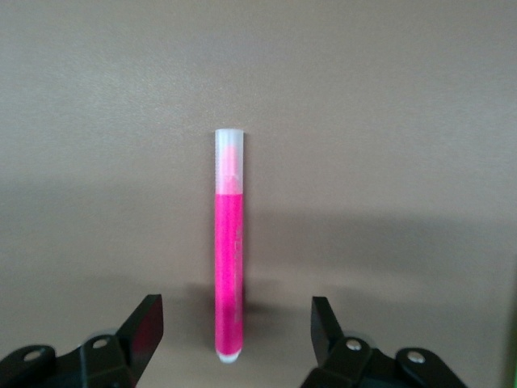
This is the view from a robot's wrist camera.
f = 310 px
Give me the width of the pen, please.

1.6 cm

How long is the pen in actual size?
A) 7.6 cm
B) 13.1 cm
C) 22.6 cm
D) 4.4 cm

B

